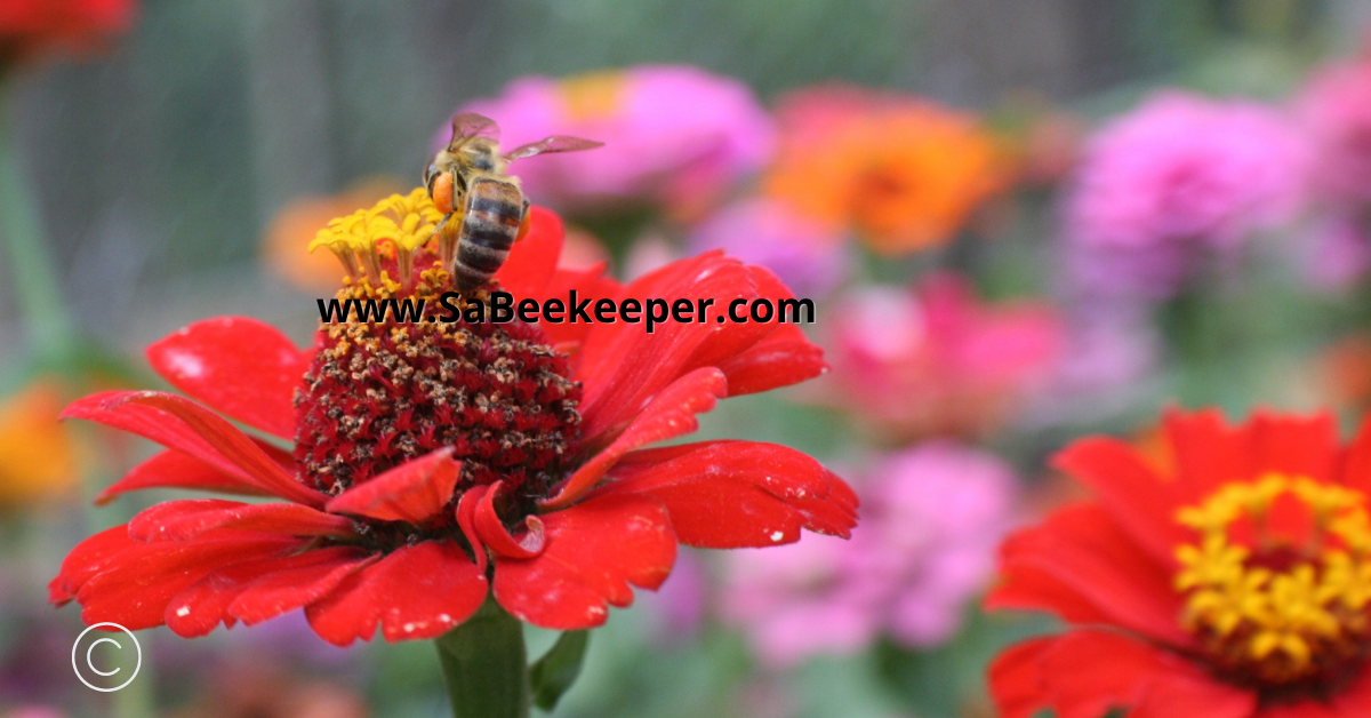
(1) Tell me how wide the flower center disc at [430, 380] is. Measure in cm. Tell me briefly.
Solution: Around 1.8 cm across.
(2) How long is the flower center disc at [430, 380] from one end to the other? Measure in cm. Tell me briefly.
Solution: My estimate is 2.8 cm.
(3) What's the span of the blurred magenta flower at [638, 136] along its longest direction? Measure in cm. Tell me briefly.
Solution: Approximately 4.8 cm.
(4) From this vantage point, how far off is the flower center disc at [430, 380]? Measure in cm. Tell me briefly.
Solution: Its depth is about 15.5 cm.
